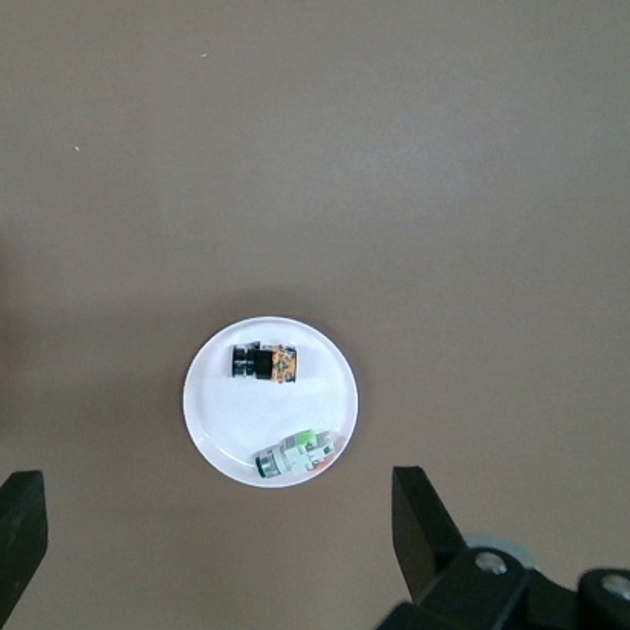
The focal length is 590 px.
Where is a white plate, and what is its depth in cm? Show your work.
Location: (239, 416)
Edge pixels: (184, 402), (357, 402)
Size in the image = 357 - 184 = 173 px
Actual size ~ 18.4 cm
Depth = focal length * actual size / size in the image = 590 * 18.4 / 173 = 62.8 cm
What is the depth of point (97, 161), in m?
0.632
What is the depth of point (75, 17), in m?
0.622
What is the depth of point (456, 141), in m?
0.611
